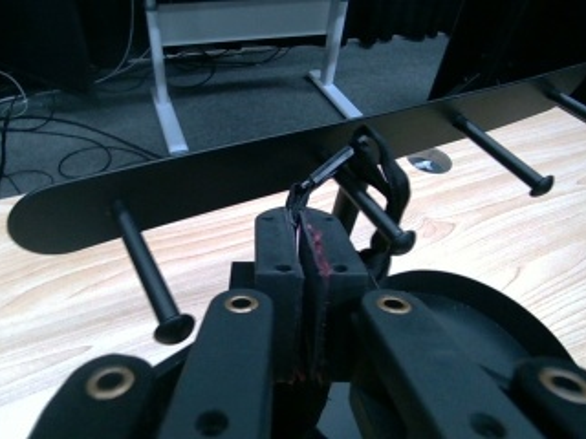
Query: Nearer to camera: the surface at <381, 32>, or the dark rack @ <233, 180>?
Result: The dark rack @ <233, 180>
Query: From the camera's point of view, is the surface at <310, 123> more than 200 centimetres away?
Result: No
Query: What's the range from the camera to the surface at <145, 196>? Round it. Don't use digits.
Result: Ten centimetres
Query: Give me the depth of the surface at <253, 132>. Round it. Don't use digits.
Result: One hundred fifty-four centimetres
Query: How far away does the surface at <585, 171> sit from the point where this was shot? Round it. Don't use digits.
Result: Forty-seven centimetres
